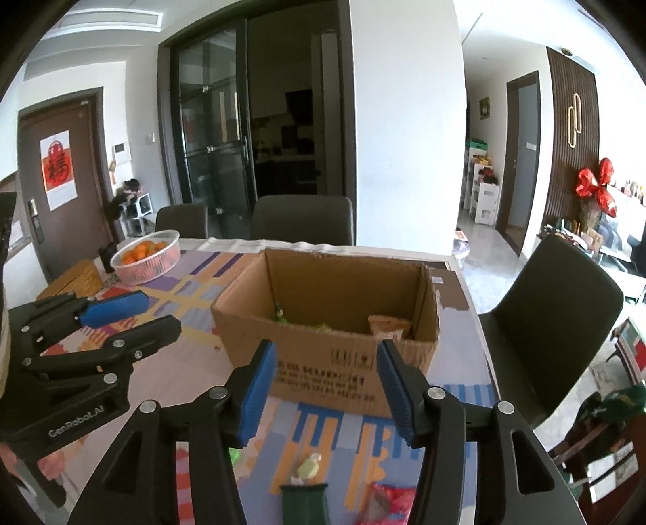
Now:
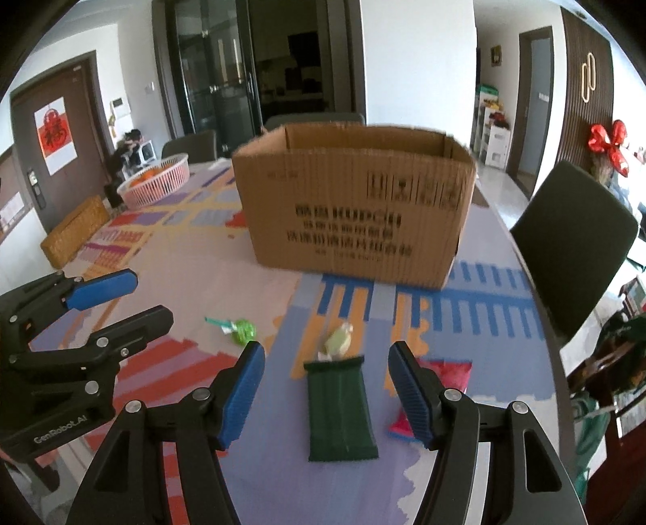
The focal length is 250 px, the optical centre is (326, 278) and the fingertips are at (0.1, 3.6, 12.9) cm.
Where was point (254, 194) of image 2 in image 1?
[233, 343]
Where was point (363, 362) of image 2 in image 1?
[327, 487]
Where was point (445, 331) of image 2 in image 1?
[402, 458]
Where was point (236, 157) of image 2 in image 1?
[214, 311]
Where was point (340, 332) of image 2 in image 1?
[310, 460]
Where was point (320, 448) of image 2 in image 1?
out of view
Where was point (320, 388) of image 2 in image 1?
[292, 506]
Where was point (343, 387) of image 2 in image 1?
[310, 507]
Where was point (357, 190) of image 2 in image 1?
[324, 358]
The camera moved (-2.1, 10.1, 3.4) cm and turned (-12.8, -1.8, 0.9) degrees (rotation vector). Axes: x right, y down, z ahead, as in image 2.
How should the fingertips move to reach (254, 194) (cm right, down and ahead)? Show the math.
In image 1: (233, 343)
Lens distortion: too large to triangulate
Depth by eye: about 23.8 cm
Right of the camera: about -7.5 cm
Down from the camera: about -8.6 cm
From the fingertips = (right, down, depth) - fingertips = (-7.5, -8.6, 23.8) - (0.1, 3.6, 12.9) = (-7.6, -12.2, 10.9) cm
Is that point where the fingertips would close? no
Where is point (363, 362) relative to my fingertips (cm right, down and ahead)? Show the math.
In image 1: (327, 487)
Lens distortion: too large to triangulate
Depth by eye: about 20.8 cm
Right of the camera: about 3.3 cm
Down from the camera: about 7.4 cm
From the fingertips = (right, down, depth) - fingertips = (3.3, 7.4, 20.8) - (0.1, 3.6, 12.9) = (3.2, 3.8, 7.9) cm
Is that point where the fingertips would close? no
